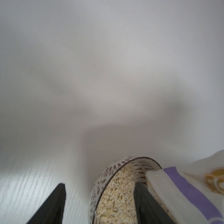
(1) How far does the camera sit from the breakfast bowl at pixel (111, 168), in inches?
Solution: Close to 5.5 inches.
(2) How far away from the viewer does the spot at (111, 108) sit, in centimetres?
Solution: About 18.4 centimetres from the camera.
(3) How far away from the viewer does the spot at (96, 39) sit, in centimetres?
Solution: It's roughly 17.3 centimetres from the lens.
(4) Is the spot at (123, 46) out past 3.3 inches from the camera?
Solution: Yes.
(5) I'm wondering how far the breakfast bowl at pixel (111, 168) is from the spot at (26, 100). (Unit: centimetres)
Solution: I get 11.6 centimetres.
